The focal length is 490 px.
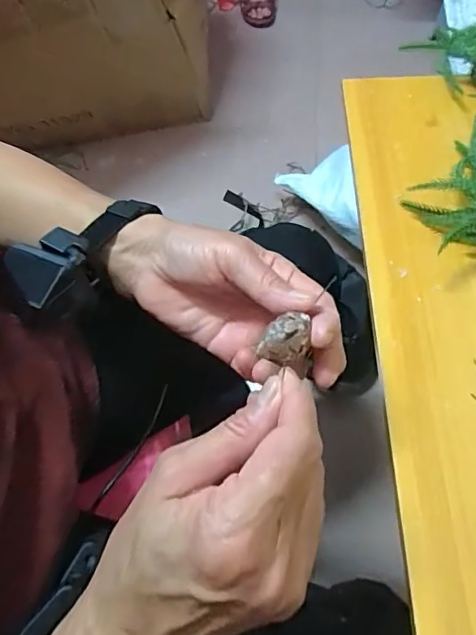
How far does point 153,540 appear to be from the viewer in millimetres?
227

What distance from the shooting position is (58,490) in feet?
1.256

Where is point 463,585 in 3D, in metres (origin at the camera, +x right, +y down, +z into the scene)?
(0.123, 0.130, 0.299)

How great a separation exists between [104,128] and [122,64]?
0.578 feet

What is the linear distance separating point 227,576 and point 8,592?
0.179m

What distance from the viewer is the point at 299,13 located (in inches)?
47.32

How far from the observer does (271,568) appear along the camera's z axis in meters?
0.216

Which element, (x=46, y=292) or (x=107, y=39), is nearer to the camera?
(x=46, y=292)

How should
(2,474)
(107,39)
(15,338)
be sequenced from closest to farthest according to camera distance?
(2,474)
(15,338)
(107,39)

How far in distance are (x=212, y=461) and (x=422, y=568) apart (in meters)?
0.147

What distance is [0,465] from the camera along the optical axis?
34.7 cm

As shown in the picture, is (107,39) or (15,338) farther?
(107,39)

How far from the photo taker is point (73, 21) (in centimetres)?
78.4

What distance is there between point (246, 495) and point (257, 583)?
2.8 cm

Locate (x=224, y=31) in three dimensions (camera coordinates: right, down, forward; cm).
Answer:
(-4.2, -84.3, 125.4)

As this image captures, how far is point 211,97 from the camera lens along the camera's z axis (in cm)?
107.7

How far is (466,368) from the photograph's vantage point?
32.5 centimetres

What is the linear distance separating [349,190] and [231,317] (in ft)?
1.859

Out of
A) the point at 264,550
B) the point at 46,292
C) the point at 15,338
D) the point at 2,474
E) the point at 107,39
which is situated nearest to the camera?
the point at 264,550

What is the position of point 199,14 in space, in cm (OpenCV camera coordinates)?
(-9.1, -69.7, 97.4)

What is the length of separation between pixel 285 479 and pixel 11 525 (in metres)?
0.202

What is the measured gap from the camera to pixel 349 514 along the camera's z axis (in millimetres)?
777
